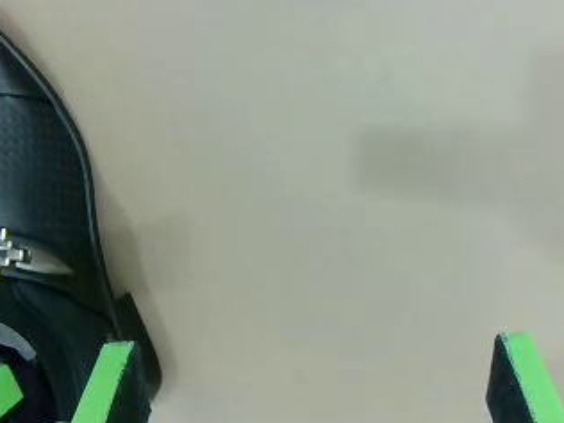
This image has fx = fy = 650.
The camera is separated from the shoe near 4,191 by 31.9 centimeters.
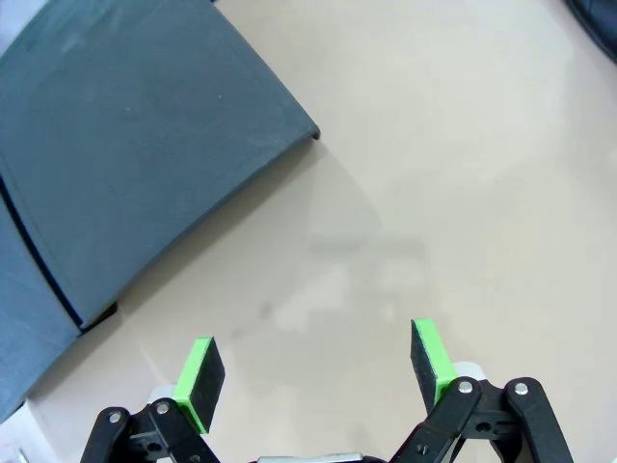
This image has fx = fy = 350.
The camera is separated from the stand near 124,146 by 19.8 centimeters.
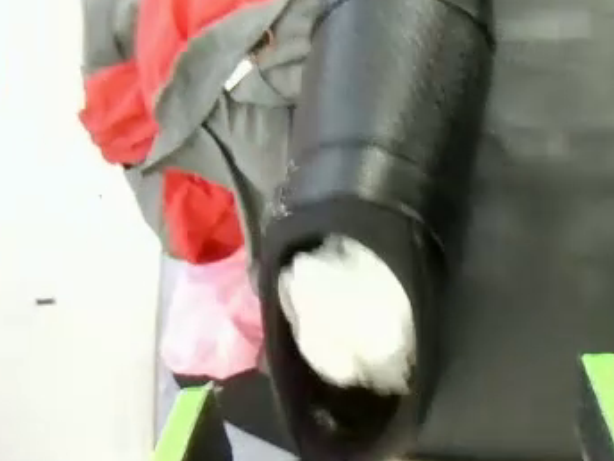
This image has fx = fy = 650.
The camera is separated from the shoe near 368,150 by 23.3 centimeters.
